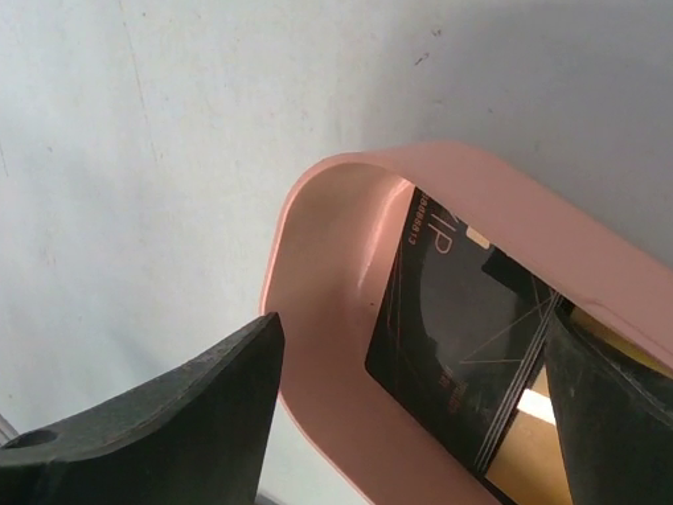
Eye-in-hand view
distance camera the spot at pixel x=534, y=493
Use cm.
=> 16.6cm
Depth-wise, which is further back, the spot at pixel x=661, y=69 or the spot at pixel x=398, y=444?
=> the spot at pixel x=398, y=444
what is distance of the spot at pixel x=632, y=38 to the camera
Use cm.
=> 12.3cm
